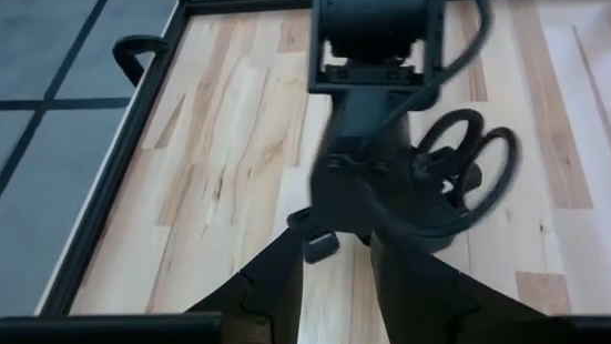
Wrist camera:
Guess how far the spot at (340,243) is from the lens. No need to be exact. Answer: 16 inches.
How far into the scene is the spot at (411,301), counting from the camera? No need to be exact. Answer: 3 inches.
From this vantage point, how far off is the spot at (85,303)? No need to be exact. Answer: 16 inches.
